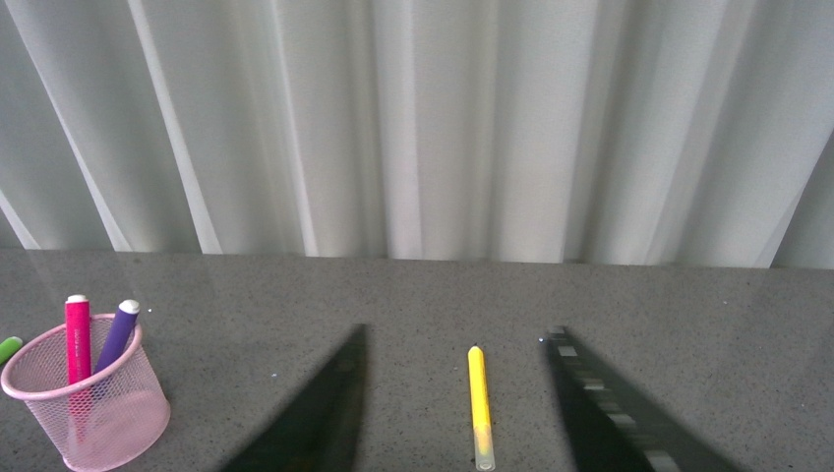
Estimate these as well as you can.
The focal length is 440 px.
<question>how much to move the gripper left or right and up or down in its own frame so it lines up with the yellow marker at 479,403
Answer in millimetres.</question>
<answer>Right by 44 millimetres; down by 249 millimetres</answer>
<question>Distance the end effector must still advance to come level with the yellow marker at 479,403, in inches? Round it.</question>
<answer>~7 inches</answer>
